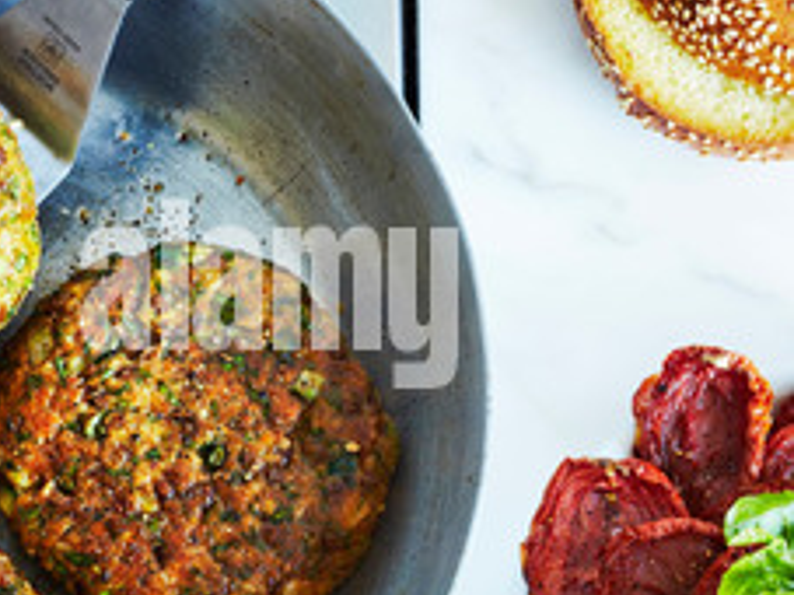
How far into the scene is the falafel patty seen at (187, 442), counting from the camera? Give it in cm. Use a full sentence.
From the lens, the falafel patty seen at (187, 442) is about 60.8 centimetres away.

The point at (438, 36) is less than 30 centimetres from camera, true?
No

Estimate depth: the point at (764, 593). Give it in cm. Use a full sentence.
The point at (764, 593) is at a depth of 57.4 centimetres.

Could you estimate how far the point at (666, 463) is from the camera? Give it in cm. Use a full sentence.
The point at (666, 463) lies at roughly 62.4 centimetres from the camera.

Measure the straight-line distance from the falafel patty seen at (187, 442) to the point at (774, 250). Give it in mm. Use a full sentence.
In the real scene, the falafel patty seen at (187, 442) and the point at (774, 250) are separated by 161 millimetres, point to point.

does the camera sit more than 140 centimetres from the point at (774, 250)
No

